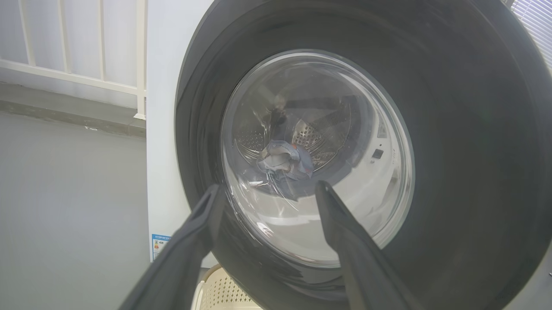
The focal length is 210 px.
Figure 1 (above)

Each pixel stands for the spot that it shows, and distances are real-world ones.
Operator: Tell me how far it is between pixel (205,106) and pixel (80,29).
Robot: 101.3 cm
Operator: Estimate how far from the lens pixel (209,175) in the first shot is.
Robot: 39.2 cm
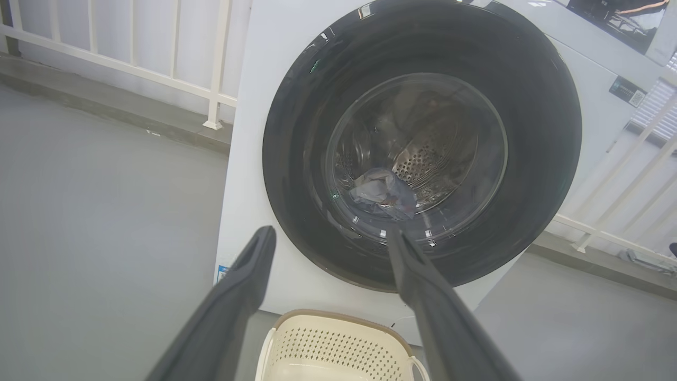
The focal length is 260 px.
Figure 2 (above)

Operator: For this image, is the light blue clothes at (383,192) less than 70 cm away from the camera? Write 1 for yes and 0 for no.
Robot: 1
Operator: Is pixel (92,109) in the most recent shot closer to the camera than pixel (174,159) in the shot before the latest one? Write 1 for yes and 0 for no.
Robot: 0
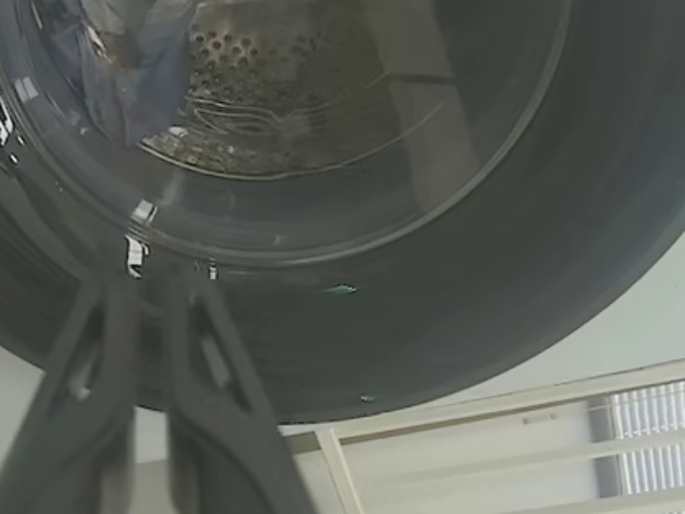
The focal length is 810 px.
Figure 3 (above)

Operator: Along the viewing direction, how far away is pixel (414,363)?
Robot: 46.8 cm
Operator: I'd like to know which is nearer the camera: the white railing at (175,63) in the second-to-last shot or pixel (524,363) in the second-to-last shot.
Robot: pixel (524,363) in the second-to-last shot
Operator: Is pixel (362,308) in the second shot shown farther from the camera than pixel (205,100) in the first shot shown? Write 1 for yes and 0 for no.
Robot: 1
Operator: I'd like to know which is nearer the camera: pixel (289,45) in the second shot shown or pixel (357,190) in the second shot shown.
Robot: pixel (289,45) in the second shot shown
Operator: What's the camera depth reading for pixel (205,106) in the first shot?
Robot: 34.5 cm
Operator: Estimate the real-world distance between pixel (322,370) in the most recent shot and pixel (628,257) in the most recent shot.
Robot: 16.8 cm
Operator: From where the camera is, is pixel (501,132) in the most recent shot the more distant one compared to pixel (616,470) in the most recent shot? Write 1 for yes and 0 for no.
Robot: 0
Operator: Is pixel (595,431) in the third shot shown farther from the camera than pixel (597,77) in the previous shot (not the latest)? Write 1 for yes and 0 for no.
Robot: 1
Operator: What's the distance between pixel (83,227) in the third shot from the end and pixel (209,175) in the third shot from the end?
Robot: 49.4 cm
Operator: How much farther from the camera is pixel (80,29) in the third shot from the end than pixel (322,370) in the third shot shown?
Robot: 39.8 cm
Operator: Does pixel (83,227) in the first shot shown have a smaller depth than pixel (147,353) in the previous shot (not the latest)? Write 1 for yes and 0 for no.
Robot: 0
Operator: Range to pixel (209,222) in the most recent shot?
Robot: 45.5 cm
